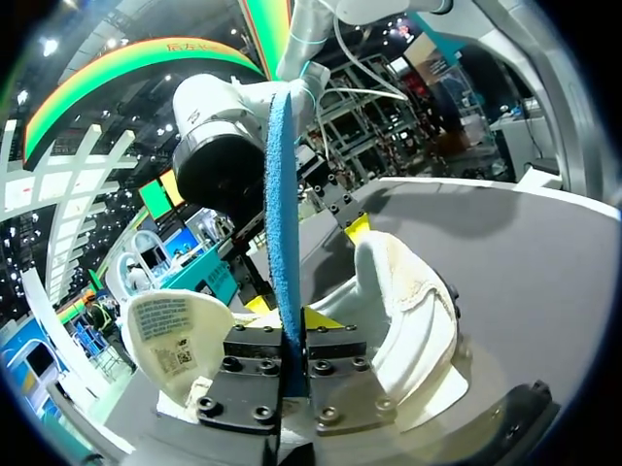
How far is the insole at [280, 214] from me, looking through this camera? (in cm) Digits only.
Answer: 7.6
What's the distance from my viewpoint to the spot at [326, 218]? (in cm) Digits only.
Answer: 73.3
What is the depth value of the spot at [262, 360]? (in cm) Digits only.
Answer: 6.8
How far from the camera would you say the shoe at [413, 311] is? (in cm) Digits only.
Answer: 7.5
Please determine how far apart the spot at [281, 282] and the shoe at [413, 311] are. (in cm) Digits only.
Answer: 5.8
What's the front-to-back distance from the spot at [166, 321] to the spot at [368, 207], relative to the camera? (in cm) Digits only.
Answer: 48.3
Distance of the spot at [368, 207] relative to the insole at [280, 214]? (in cm) Digits only.
Answer: 53.1
